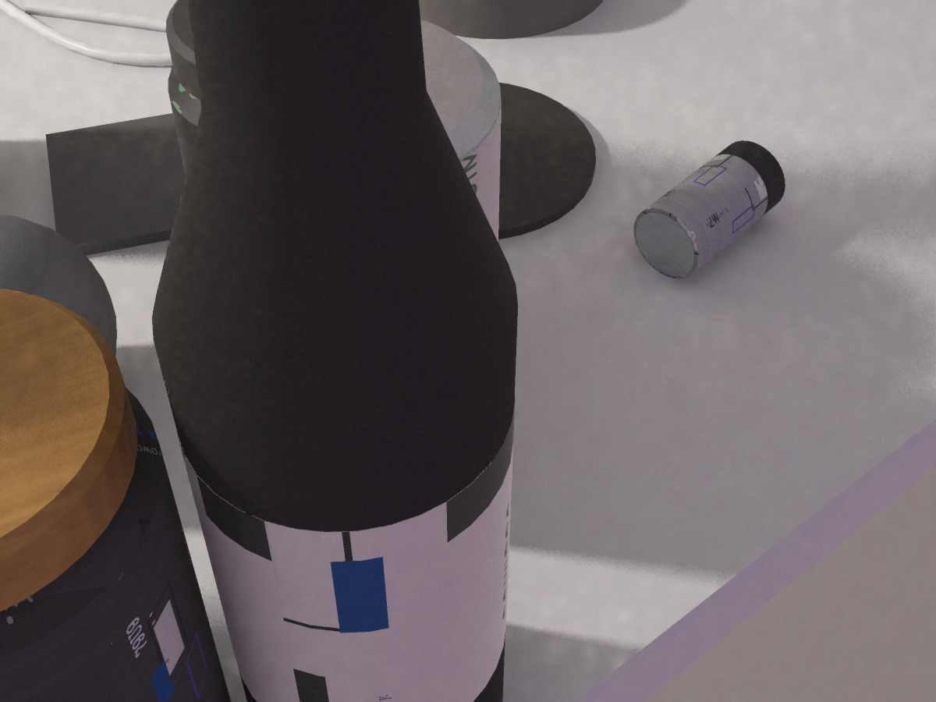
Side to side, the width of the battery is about 2.5 centimeters.
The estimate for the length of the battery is 5.5 centimeters.
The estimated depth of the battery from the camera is 40.0 centimeters.
